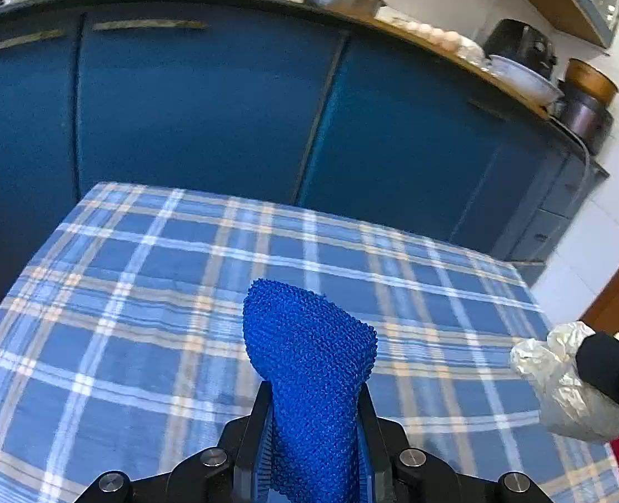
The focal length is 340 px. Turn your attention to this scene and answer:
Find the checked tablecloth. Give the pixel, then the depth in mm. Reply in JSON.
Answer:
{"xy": [130, 323], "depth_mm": 216}

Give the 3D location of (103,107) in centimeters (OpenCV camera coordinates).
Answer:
(-28.8, -21.5, 39.2)

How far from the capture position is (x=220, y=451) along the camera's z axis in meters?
0.072

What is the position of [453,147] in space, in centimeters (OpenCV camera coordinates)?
(31.0, -23.8, 68.3)

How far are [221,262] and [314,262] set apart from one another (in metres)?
0.087

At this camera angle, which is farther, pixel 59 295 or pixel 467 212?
pixel 467 212

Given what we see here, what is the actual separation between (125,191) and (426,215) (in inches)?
25.82

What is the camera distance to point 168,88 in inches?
16.52

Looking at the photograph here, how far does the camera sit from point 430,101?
1.937ft

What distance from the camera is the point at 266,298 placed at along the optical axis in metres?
0.130

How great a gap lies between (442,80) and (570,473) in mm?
644

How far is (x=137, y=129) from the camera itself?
1.430ft

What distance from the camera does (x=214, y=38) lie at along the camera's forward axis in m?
0.400

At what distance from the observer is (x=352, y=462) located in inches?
3.17

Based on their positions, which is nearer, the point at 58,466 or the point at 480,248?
the point at 58,466

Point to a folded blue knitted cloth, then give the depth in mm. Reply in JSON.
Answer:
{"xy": [308, 368], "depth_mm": 104}

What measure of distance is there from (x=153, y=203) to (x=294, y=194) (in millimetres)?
317

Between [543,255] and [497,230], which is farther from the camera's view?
[543,255]

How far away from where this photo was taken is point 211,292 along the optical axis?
10.30 inches
